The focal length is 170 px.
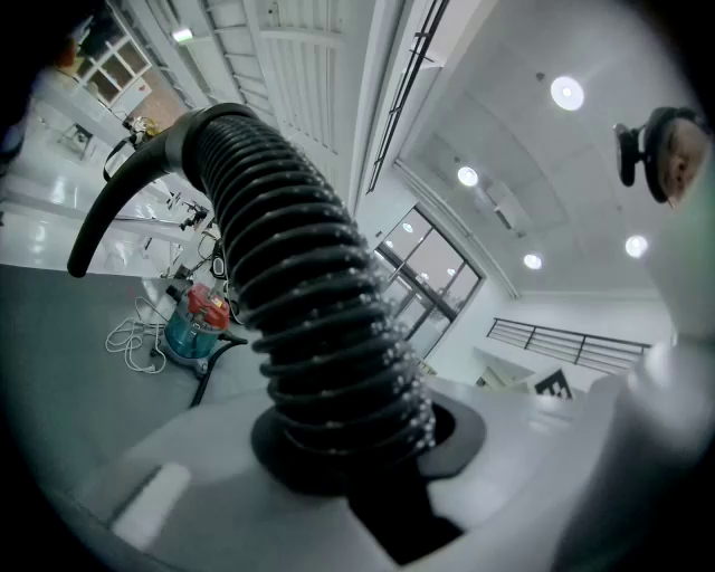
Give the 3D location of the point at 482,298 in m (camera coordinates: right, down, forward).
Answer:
(4.315, 0.488, 5.357)

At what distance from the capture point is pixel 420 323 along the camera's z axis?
17.525 ft

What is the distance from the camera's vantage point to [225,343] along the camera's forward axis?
1.08 m

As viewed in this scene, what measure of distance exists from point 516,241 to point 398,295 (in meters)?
4.25

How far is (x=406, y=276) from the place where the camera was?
208.77 inches

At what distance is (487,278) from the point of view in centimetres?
540.9

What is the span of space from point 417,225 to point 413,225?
12.8 centimetres

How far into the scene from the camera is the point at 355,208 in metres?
4.14

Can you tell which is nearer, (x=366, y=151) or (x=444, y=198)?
(x=366, y=151)

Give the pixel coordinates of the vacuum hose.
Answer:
(313, 324)

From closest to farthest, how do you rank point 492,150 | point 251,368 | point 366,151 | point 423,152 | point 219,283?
point 251,368, point 219,283, point 366,151, point 492,150, point 423,152

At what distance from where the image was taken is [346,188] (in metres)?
2.97

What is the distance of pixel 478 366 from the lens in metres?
5.30

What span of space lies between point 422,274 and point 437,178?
10.609 feet

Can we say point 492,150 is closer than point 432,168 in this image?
Yes

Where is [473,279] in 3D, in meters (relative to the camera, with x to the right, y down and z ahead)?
(4.172, -0.211, 5.720)

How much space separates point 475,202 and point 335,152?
4362 mm

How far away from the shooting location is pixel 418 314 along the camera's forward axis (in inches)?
211.00
